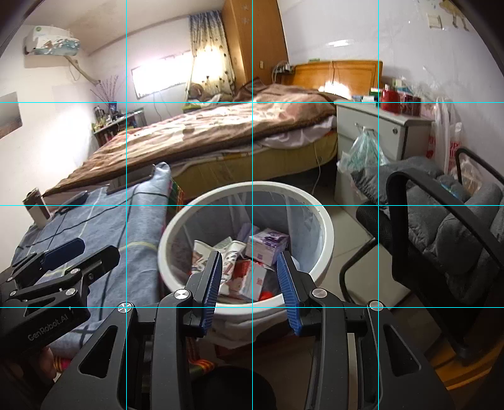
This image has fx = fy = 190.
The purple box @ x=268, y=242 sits 30.9 centimeters from the camera.
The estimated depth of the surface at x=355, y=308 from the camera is 6.9 centimeters.
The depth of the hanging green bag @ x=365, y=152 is 62.2 centimeters.
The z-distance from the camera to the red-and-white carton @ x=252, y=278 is 24.8 centimeters.
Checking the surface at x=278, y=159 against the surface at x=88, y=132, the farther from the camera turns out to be the surface at x=88, y=132.
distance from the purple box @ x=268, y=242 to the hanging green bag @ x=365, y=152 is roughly 59.2 centimeters
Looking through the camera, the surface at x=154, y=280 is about 22.5 centimeters away.
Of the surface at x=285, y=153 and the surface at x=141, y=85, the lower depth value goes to the surface at x=285, y=153.
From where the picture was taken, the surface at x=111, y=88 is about 196.0 centimeters away.
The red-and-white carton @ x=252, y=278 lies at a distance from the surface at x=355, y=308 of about 18.9 centimeters.
